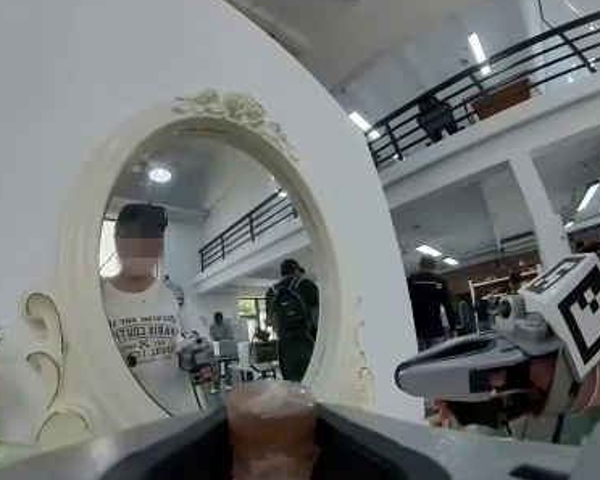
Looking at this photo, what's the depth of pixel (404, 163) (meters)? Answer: 2.988 m
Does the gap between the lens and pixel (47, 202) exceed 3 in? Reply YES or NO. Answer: YES
